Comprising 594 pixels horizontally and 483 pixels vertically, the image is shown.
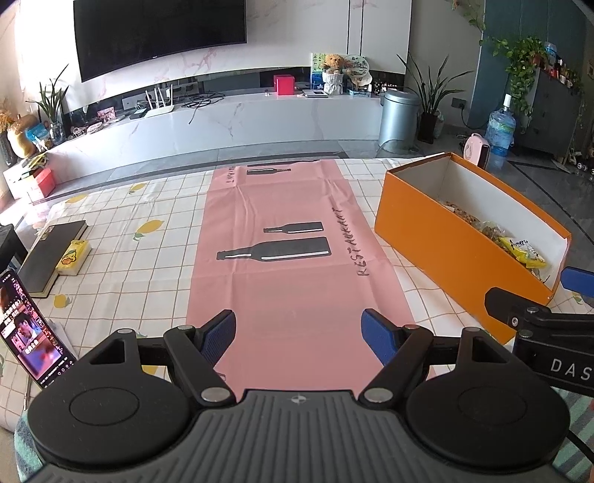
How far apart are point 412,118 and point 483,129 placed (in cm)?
126.8

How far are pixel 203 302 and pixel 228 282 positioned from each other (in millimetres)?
48

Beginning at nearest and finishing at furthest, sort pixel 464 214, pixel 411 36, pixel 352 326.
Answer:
pixel 352 326, pixel 464 214, pixel 411 36

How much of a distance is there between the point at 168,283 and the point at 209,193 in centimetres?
23.5

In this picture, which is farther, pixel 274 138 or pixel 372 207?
pixel 274 138

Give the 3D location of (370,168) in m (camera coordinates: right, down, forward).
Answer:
(0.174, -0.194, 0.632)

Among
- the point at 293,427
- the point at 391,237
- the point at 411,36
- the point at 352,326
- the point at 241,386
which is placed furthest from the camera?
the point at 411,36

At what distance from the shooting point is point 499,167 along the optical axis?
1710mm

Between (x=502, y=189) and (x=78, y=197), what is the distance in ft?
3.249

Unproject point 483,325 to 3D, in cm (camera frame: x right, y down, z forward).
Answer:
(26.0, 10.8, 31.5)

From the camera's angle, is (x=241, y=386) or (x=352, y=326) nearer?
(x=241, y=386)

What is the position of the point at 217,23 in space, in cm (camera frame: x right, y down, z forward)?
(-49.4, -138.7, 123.4)

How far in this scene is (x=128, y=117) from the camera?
1512 mm

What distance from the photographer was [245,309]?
0.348m

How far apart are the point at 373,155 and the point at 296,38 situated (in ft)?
3.175

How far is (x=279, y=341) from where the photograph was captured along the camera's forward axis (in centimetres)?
31.5

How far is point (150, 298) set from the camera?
1.167ft

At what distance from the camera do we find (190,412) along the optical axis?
2.06 inches

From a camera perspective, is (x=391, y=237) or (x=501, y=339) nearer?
(x=501, y=339)

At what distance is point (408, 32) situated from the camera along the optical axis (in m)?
1.478

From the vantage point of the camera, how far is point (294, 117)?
1.655 m

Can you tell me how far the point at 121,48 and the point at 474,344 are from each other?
2.100 meters

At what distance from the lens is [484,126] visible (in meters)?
2.066
